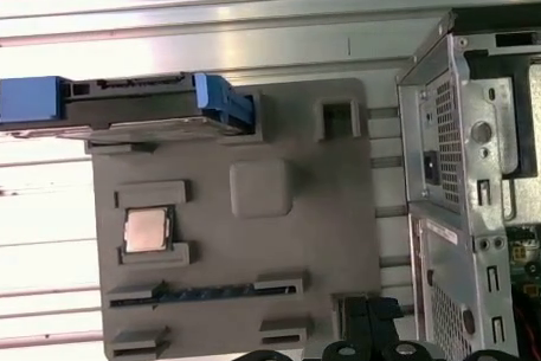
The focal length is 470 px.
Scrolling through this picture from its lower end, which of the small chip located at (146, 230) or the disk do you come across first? the small chip
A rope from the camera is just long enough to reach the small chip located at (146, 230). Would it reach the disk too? yes
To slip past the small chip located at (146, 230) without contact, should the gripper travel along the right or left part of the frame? right
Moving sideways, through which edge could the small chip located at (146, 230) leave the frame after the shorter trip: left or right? left
